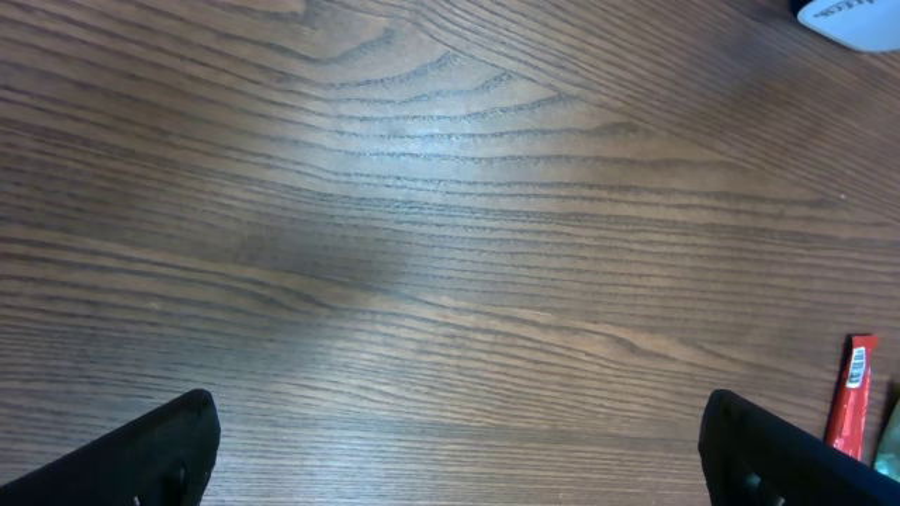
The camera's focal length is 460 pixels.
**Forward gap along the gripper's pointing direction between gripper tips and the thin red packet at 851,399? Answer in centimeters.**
21 centimeters

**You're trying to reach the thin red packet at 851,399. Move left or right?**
right

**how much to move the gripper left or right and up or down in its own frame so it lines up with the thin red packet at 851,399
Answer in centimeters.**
right by 33 centimeters, down by 20 centimeters

